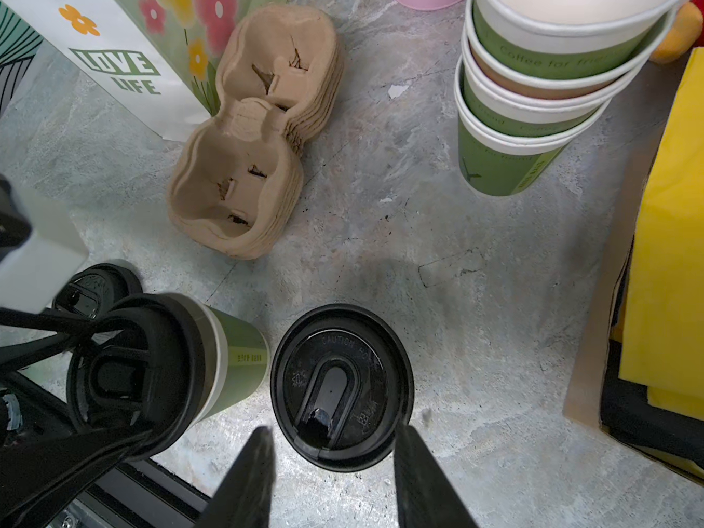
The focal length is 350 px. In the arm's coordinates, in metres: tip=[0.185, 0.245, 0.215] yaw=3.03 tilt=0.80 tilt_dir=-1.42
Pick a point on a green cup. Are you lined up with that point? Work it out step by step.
Green cup: pixel (238, 365)
Spot straight below the gripper: (378, 402)
Gap right in the image ≈ -0.105 m
Gap up in the image ≈ 0.017 m
Image right, in the arm's axes = (cos(yaw), sin(yaw)) = (cos(3.03), sin(3.03)) = (-0.994, 0.111)
Image up, in the arm's axes = (-sin(yaw), cos(yaw)) = (-0.111, -0.994)
Move = gap right · image right + gap up · image up = -0.105 · (-0.994, 0.111) + 0.017 · (-0.111, -0.994) = (0.102, -0.029) m
Target = tip + move = (0.185, 0.245) + (0.102, -0.029) = (0.287, 0.216) m
Length of the move = √(0.102² + (-0.029)²) = 0.106 m
Lined up (within 0.02 m)? 0.106 ≥ 0.02, so no
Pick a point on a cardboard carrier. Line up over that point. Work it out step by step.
Cardboard carrier: pixel (245, 154)
Spot straight below the gripper: (378, 402)
Gap right in the image ≈ -0.119 m
Gap up in the image ≈ 0.190 m
Image right, in the arm's axes = (cos(yaw), sin(yaw)) = (cos(3.03), sin(3.03)) = (-0.994, 0.111)
Image up, in the arm's axes = (-sin(yaw), cos(yaw)) = (-0.111, -0.994)
Move = gap right · image right + gap up · image up = -0.119 · (-0.994, 0.111) + 0.190 · (-0.111, -0.994) = (0.097, -0.202) m
Target = tip + move = (0.185, 0.245) + (0.097, -0.202) = (0.282, 0.043) m
Length of the move = √(0.097² + (-0.202)²) = 0.224 m
Already lined up (within 0.02 m)? 0.224 ≥ 0.02, so no
